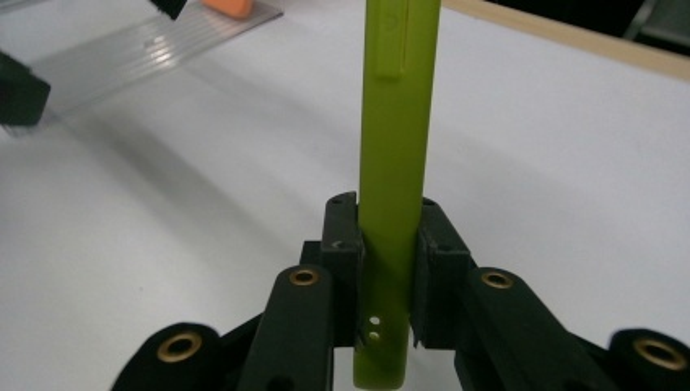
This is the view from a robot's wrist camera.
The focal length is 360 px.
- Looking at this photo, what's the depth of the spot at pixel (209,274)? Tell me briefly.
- The z-distance from the camera to the spot at pixel (209,274) is 17.5cm.
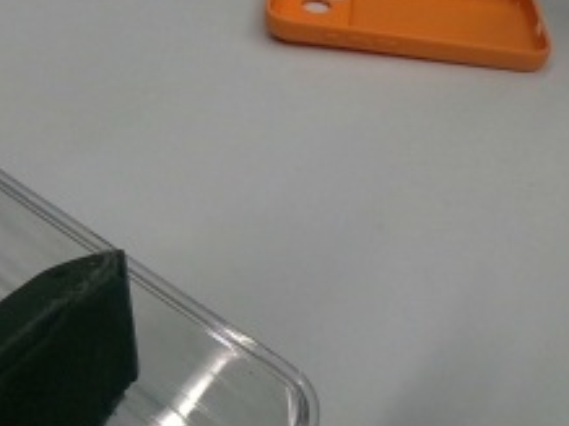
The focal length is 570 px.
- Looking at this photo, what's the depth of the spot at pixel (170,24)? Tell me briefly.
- The z-distance from the camera to the spot at pixel (170,24) is 31.2cm.
